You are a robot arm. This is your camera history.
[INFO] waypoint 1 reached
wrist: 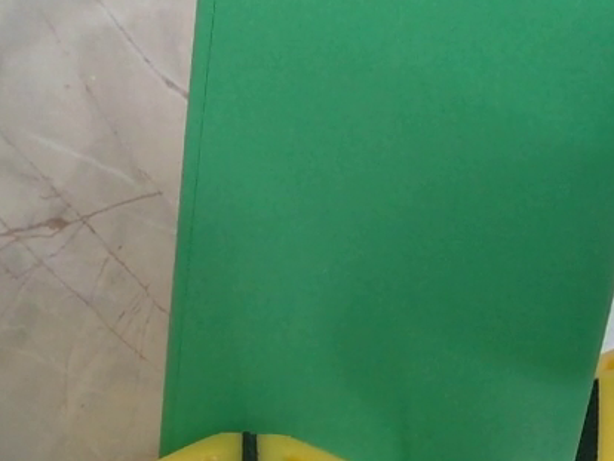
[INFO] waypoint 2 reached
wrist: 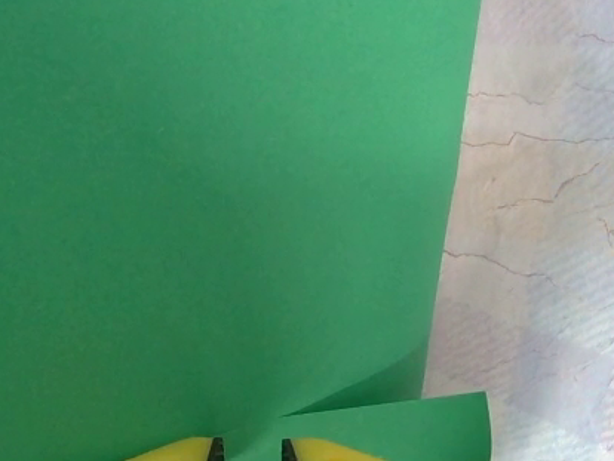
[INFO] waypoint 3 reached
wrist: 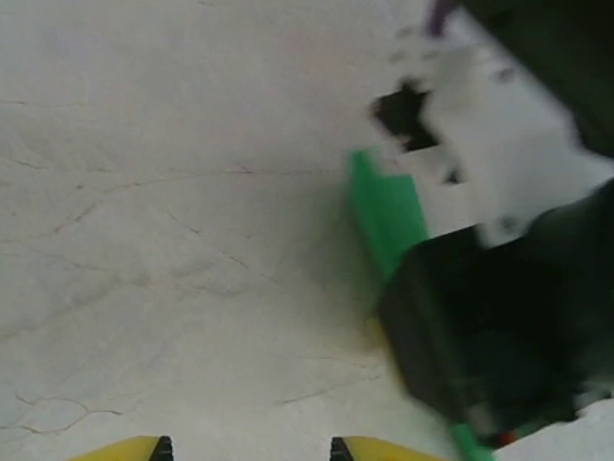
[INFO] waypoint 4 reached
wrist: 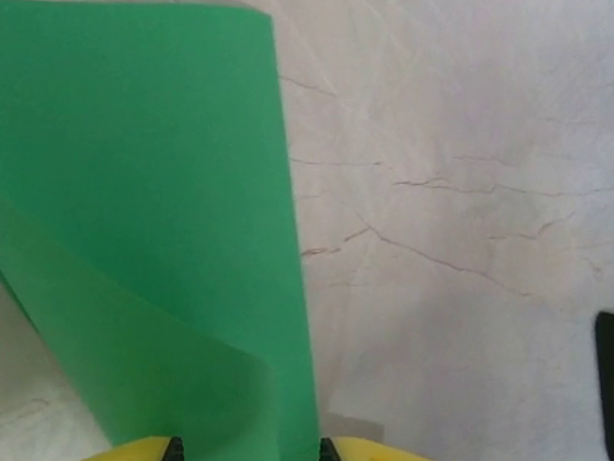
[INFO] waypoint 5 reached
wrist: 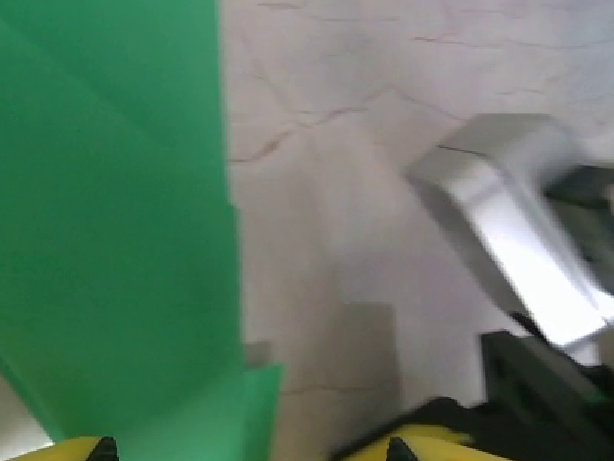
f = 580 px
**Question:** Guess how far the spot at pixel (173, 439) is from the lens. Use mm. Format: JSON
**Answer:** {"answer_mm": 117}

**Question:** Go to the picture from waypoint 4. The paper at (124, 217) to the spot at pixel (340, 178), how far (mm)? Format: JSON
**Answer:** {"answer_mm": 63}

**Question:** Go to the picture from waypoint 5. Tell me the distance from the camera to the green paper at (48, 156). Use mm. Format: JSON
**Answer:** {"answer_mm": 97}

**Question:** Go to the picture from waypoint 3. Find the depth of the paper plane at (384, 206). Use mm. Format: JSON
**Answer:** {"answer_mm": 277}

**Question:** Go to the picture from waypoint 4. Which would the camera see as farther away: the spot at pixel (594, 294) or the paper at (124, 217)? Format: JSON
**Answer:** {"answer": "spot at pixel (594, 294)"}

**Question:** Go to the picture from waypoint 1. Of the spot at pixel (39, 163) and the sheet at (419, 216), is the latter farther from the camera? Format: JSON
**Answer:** {"answer": true}

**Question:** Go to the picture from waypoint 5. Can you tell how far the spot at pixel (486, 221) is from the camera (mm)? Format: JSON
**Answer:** {"answer_mm": 105}

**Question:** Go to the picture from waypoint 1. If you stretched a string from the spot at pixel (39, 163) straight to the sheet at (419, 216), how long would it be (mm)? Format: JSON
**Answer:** {"answer_mm": 66}

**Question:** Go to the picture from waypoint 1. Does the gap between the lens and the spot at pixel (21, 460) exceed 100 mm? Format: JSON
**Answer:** {"answer": false}

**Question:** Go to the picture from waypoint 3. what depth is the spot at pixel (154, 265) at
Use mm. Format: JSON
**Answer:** {"answer_mm": 217}

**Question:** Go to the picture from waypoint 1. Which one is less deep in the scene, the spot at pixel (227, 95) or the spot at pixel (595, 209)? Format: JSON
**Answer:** {"answer": "spot at pixel (227, 95)"}

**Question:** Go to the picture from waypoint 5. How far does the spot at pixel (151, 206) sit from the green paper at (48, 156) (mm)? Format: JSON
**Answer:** {"answer_mm": 22}

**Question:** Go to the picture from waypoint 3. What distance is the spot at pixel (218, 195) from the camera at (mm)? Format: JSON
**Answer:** {"answer_mm": 243}

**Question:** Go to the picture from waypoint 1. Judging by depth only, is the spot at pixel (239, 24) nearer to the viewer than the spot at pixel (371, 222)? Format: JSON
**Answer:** {"answer": true}

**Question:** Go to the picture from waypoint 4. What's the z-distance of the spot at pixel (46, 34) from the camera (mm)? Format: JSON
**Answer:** {"answer_mm": 96}

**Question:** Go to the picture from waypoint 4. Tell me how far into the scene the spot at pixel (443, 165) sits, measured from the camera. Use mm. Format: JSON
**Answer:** {"answer_mm": 179}

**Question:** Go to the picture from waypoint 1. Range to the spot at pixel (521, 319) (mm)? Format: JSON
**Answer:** {"answer_mm": 135}

